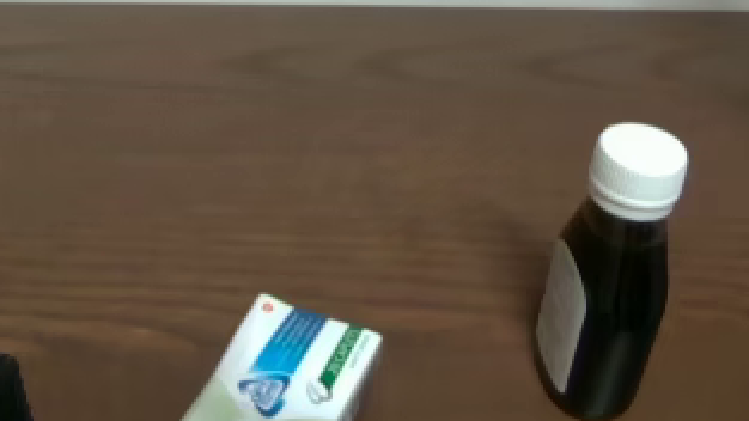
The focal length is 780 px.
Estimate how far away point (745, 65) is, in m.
0.563
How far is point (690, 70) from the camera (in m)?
0.553
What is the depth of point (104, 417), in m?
0.289
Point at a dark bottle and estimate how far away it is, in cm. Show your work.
Location: (604, 295)
Opposite edges: (551, 258), (665, 283)
Size in the image = √((665 - 551)² + (283 - 258)²) = 117 px
Actual size ≈ 4.1 cm
Depth = focal length · actual size / size in the image = 780 · 4.1 / 117 = 27.3 cm
